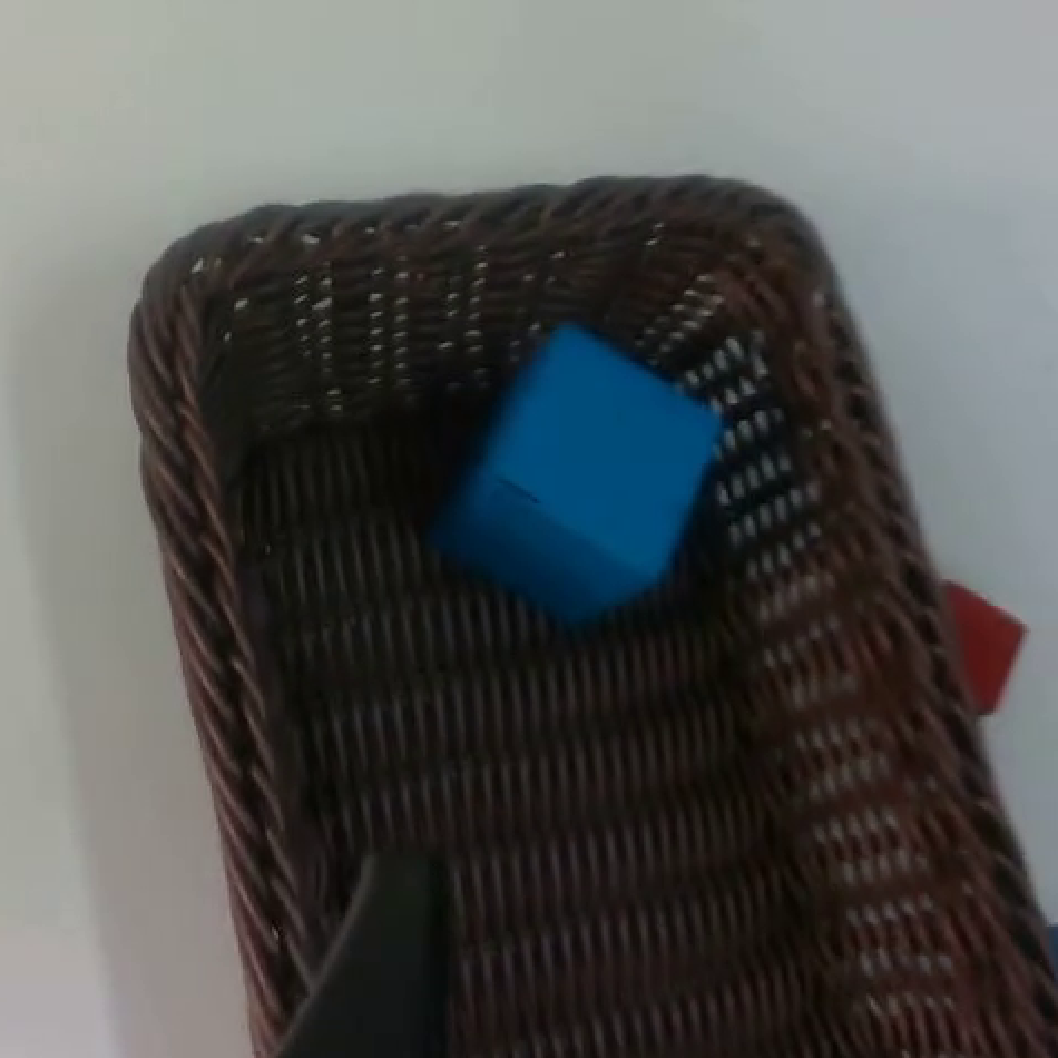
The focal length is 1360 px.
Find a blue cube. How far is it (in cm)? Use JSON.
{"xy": [580, 468], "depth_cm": 33.3}
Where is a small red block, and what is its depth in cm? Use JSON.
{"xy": [985, 642], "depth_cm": 39.8}
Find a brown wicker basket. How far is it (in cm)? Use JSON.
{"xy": [194, 537], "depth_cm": 30.4}
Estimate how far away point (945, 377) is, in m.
0.454
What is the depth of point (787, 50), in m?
0.472
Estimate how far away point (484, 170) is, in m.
0.429
